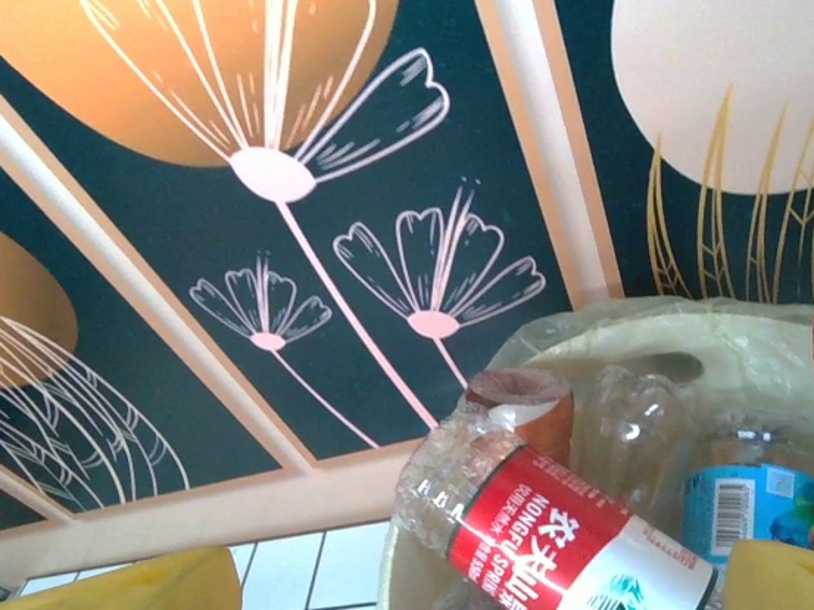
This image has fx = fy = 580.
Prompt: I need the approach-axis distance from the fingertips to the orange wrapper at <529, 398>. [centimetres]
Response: 18.3

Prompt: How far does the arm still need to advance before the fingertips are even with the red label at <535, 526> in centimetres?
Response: 10.3

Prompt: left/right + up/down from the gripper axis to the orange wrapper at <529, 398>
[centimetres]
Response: right by 2.8, then down by 7.4

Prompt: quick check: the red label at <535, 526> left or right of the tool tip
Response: right

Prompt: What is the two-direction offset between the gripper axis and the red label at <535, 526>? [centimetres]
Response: right by 2.3, then down by 8.5

